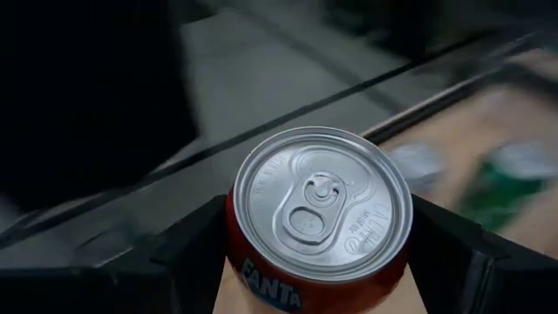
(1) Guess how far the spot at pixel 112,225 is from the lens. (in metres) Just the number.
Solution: 1.41
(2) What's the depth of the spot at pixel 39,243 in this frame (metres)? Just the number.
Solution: 1.36
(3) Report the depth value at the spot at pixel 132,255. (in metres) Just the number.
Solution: 0.06
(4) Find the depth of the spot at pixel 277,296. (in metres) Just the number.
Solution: 0.08
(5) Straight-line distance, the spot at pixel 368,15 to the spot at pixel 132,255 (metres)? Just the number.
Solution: 2.98
